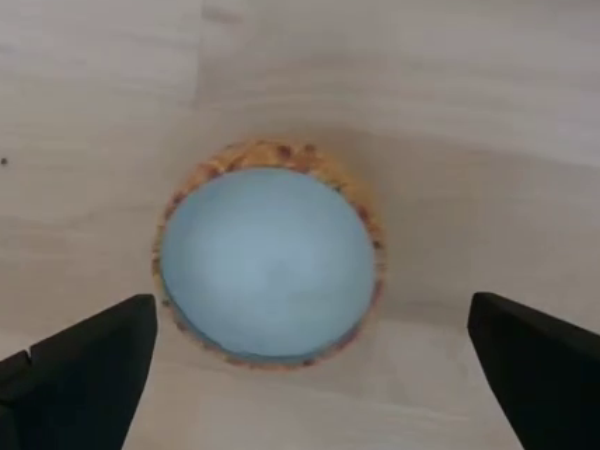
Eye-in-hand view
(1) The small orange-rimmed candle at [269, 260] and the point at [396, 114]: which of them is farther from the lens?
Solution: The point at [396, 114]
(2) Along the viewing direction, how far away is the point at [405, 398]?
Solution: 169 mm
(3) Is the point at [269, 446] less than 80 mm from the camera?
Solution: No
